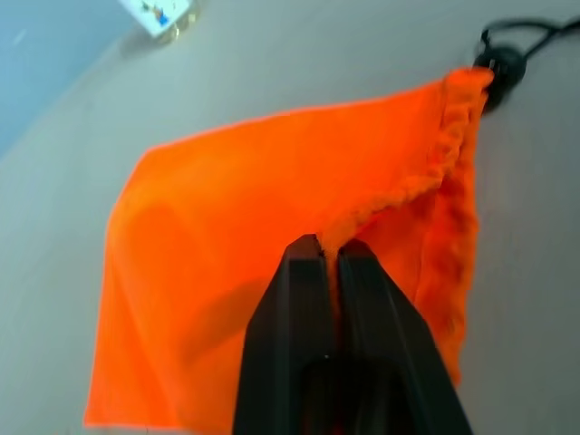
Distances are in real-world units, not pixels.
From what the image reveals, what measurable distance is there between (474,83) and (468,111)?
0.014 m

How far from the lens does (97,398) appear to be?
0.490 ft

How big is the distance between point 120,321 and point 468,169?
14.8 centimetres

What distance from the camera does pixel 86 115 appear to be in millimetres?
394

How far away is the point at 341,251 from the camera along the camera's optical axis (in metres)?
0.079

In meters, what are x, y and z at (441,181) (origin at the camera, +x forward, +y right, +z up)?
(0.108, 0.046, 0.011)

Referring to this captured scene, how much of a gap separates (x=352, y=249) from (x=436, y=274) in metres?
0.033

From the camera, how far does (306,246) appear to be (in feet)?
0.268

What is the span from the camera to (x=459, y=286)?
94 mm

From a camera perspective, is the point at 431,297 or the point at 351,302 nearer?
the point at 351,302

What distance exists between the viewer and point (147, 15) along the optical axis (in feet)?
1.293

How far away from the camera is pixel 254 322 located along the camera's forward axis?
6.7 centimetres

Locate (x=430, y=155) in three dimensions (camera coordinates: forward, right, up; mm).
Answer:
(118, 47, 21)

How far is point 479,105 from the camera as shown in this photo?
0.412 ft

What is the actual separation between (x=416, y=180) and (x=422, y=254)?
21 millimetres

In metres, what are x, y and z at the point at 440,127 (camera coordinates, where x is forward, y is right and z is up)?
(0.125, 0.053, 0.032)

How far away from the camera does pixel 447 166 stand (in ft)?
0.358

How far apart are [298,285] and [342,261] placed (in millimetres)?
11

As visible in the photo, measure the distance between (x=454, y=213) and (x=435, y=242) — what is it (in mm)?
11
